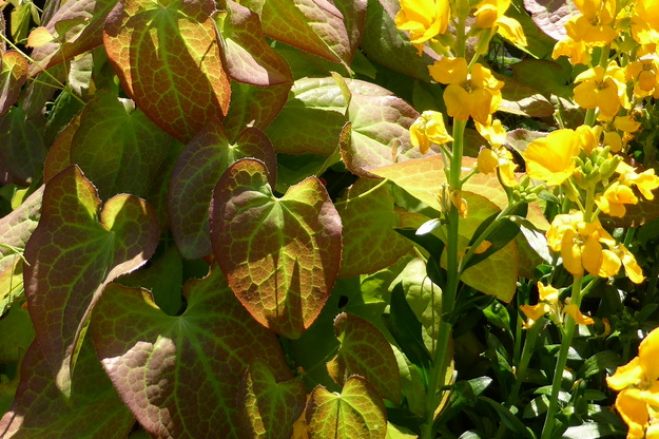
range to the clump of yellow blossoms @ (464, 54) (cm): 42.0
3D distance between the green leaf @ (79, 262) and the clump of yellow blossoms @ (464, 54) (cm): 18.1
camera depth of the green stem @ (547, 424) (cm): 46.1
